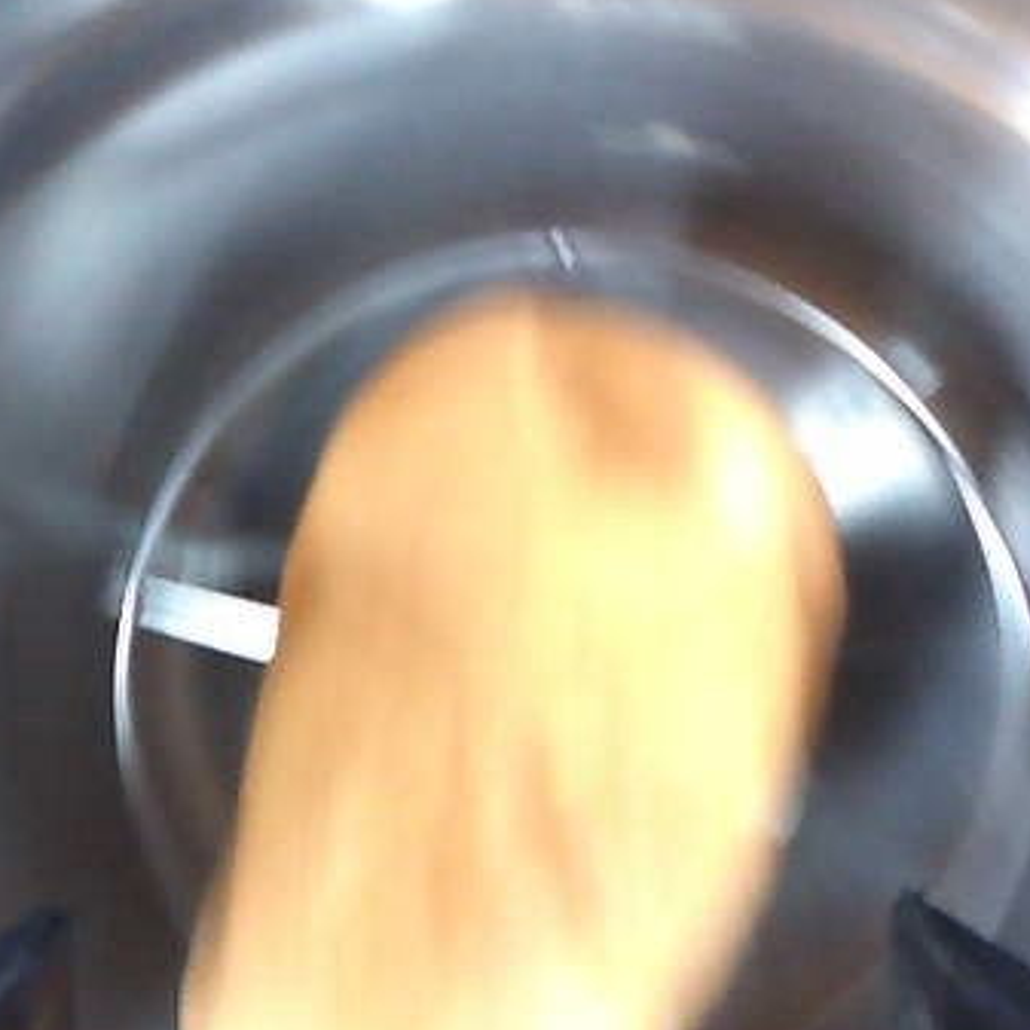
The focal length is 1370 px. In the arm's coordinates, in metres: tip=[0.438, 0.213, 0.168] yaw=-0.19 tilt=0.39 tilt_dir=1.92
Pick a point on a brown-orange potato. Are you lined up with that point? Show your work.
Brown-orange potato: at (505, 777)
Where the gripper would land: (502, 939)
Gap right in the image ≈ -0.001 m
Gap up in the image ≈ 0.015 m
Image right, in the arm's axes = (cos(yaw), sin(yaw)) = (cos(-0.19), sin(-0.19)) = (0.982, -0.189)
Image up, in the arm's axes = (-sin(yaw), cos(yaw)) = (0.189, 0.982)
Move = gap right × image right + gap up × image up = -0.001 × (0.982, -0.189) + 0.015 × (0.189, 0.982) = (0.002, 0.015) m
Target = tip + move = (0.438, 0.213) + (0.002, 0.015) = (0.440, 0.228) m
Length of the move = √(0.002² + 0.015²) = 0.015 m
Lined up (within 0.02 m)? 0.015 < 0.02, so yes
